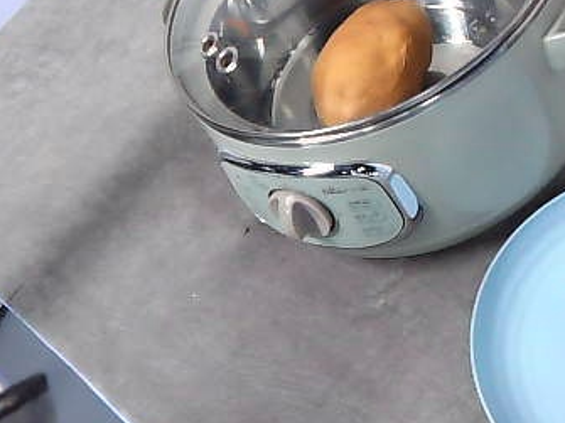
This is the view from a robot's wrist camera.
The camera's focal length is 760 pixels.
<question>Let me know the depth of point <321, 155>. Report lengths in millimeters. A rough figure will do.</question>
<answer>Estimated at 388 mm.</answer>
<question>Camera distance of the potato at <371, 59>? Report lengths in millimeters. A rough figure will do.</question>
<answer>That's 444 mm.</answer>
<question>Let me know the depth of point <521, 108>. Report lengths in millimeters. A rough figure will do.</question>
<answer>Depth: 386 mm.</answer>
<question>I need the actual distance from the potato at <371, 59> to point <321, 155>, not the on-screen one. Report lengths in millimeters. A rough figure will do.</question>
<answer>The distance is about 88 mm.</answer>
